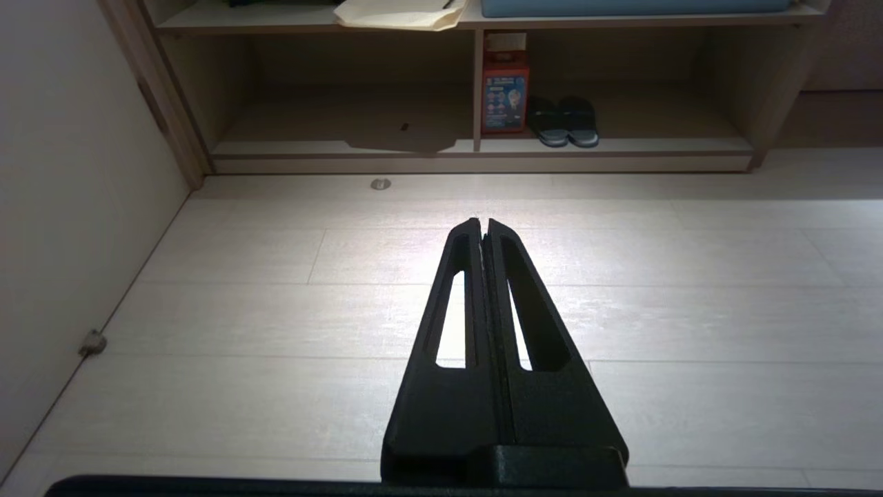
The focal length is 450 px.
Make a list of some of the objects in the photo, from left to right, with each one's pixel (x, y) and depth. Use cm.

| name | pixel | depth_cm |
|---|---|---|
| wooden shelf cabinet | [270, 86] | 162.5 |
| red box | [506, 74] | 124.0 |
| black slide sandal | [547, 123] | 133.2 |
| black slide sandal | [579, 113] | 137.2 |

